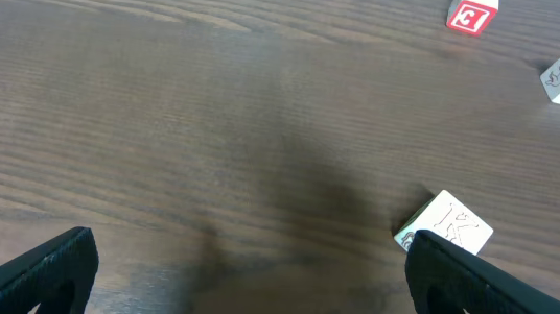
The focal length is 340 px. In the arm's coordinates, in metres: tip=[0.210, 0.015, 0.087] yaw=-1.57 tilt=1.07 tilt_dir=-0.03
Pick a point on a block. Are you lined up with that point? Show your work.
Block: pixel (472, 10)
Where the gripper would land if lowered vertically: (236, 300)
Offset right in the picture: about 0.198 m
Offset up in the picture: about 0.225 m
Picture right, in the arm's axes = (cos(yaw), sin(yaw)) = (cos(-1.57), sin(-1.57)) = (0.001, -1.000)
Picture up, in the arm's axes = (-sin(yaw), cos(yaw)) = (1.000, 0.001)
Move = offset right * picture right + offset up * picture up = 0.198 * (0.001, -1.000) + 0.225 * (1.000, 0.001) = (0.225, -0.198) m
Goal = tip + move = (0.210, 0.015) + (0.225, -0.198) = (0.435, -0.183) m
Length of the move = sqrt(0.225^2 + (-0.198)^2) = 0.300 m
Lined up (within 0.02 m)? 0.300 >= 0.02, so no
